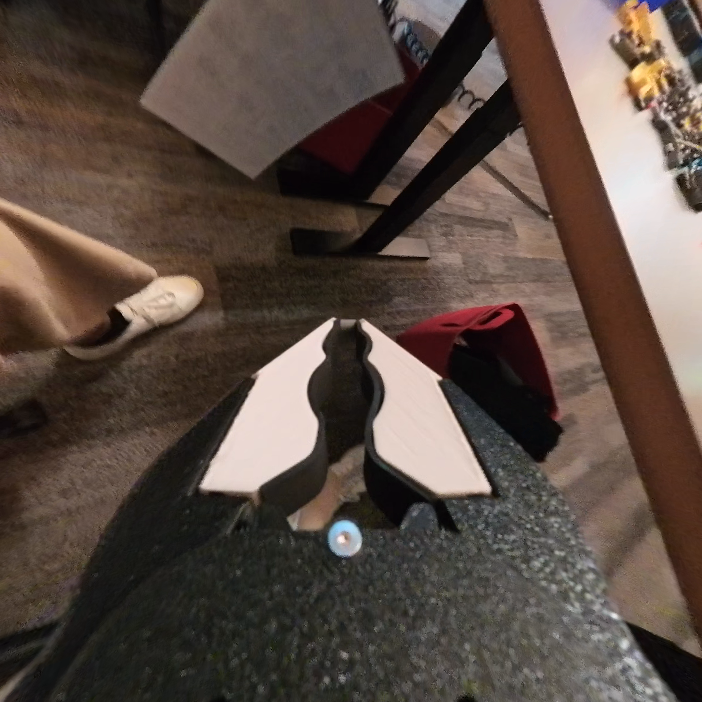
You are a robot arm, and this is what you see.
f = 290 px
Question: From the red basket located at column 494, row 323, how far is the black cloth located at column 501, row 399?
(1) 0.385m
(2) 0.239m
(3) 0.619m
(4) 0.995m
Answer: 2

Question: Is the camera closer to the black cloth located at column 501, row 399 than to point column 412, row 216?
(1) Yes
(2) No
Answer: 1

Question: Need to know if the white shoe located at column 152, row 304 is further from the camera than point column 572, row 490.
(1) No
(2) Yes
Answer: 1

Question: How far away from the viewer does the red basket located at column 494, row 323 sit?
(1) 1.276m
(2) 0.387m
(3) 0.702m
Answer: 3

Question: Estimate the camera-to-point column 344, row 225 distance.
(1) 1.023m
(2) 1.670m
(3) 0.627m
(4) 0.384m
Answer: 1

